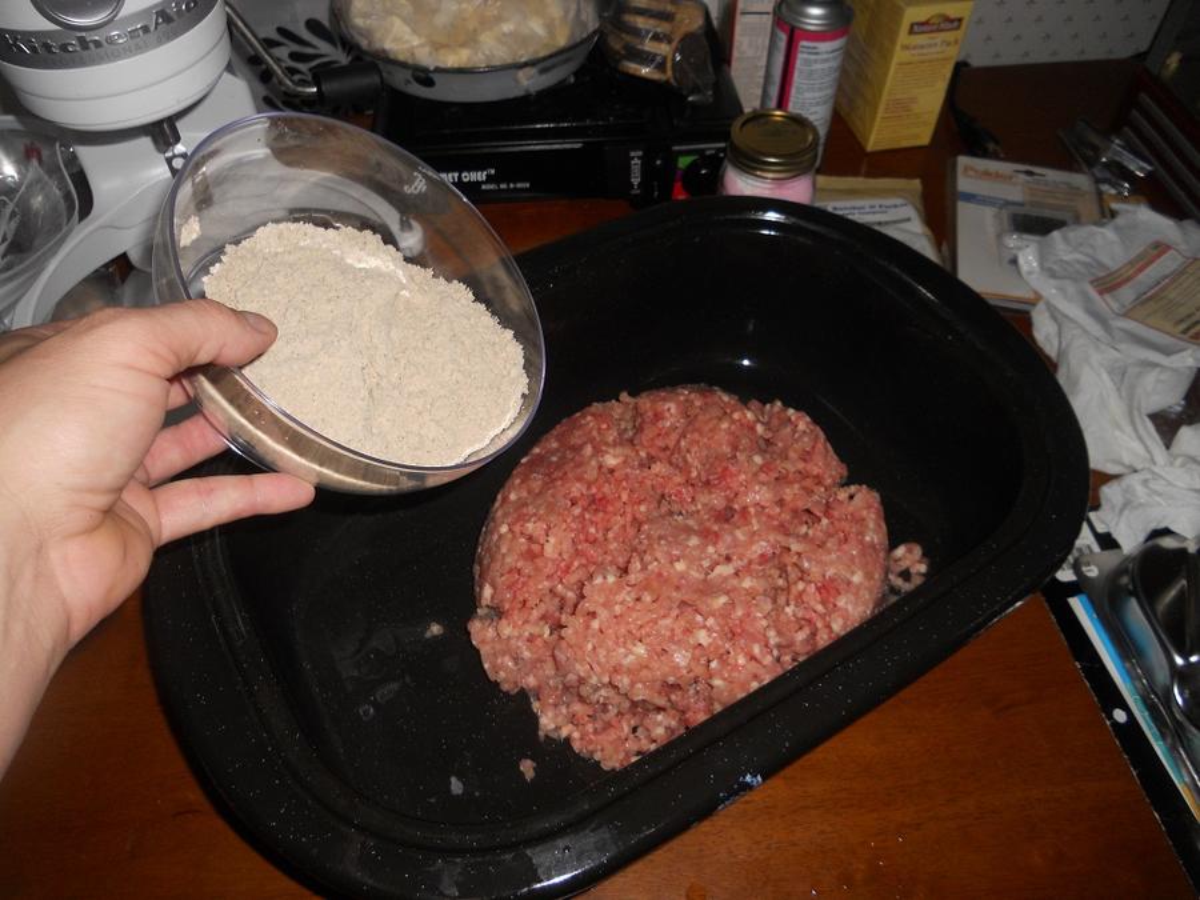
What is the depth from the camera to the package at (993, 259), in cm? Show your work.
Opposite edges: (1028, 164), (1028, 309)
Physical size across the view ≈ 13.4 cm
Size in the image = 309 − 164 = 145 px
Focal length ≈ 940 px
Distance from the camera = focal length × physical size ÷ size in the image = 940 × 13.4 ÷ 145 = 86.9 cm
